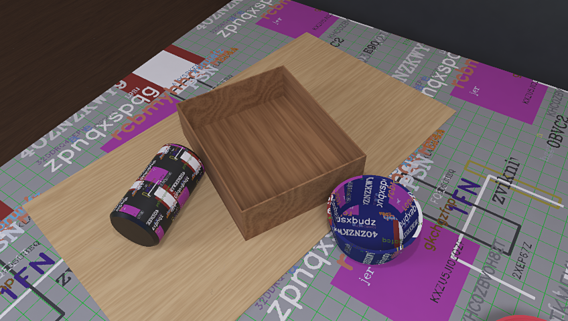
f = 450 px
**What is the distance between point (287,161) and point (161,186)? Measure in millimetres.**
185

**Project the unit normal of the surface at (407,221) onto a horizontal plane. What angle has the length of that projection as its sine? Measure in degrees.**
76

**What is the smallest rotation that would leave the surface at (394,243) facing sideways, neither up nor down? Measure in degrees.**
90

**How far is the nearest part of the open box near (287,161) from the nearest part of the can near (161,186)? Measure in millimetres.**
4

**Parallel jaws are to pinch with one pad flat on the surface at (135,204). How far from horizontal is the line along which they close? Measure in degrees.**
87

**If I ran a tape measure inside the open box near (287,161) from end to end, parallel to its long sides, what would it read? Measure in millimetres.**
210

